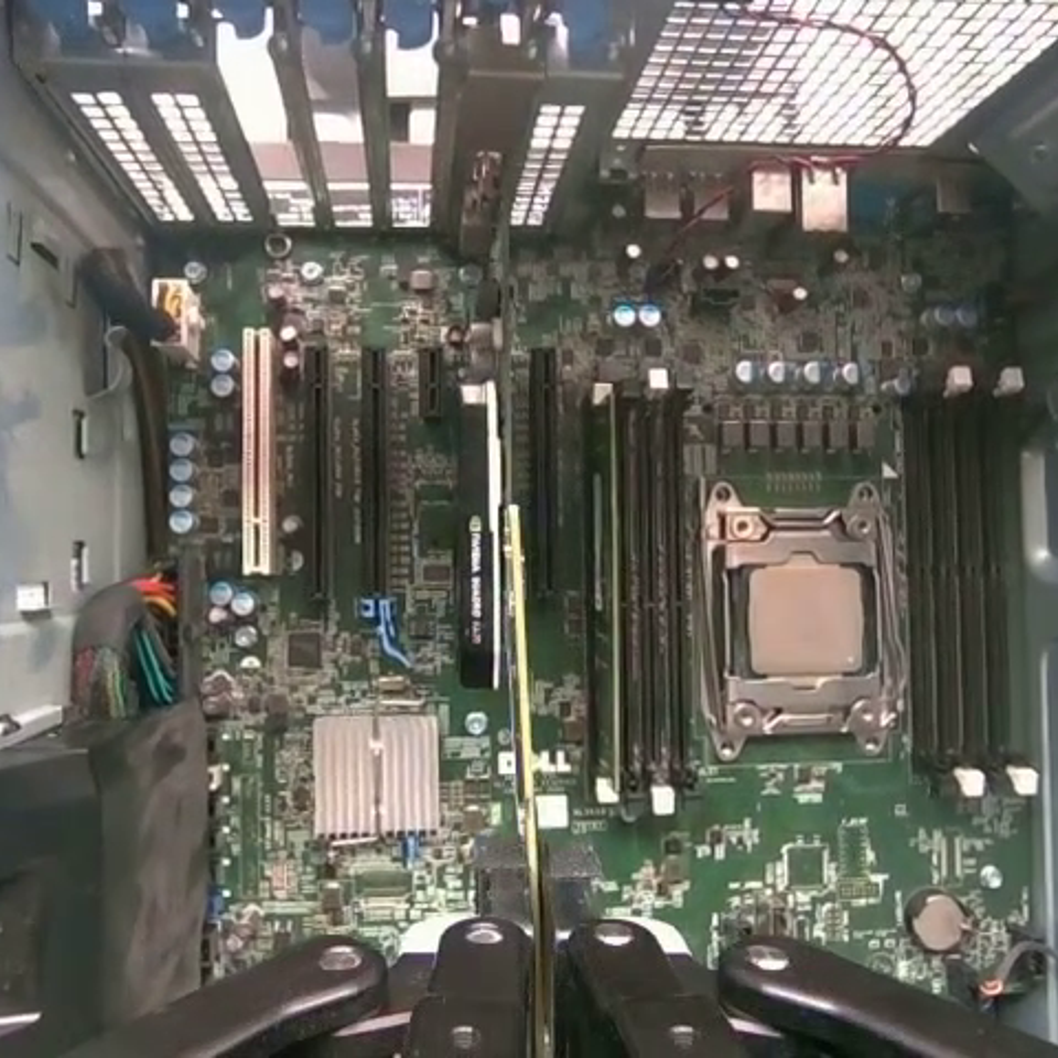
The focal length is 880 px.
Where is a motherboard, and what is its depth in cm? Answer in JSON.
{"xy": [732, 428], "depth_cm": 32.2}
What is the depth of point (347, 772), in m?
0.305
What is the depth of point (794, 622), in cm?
32.0
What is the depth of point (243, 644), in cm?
31.1
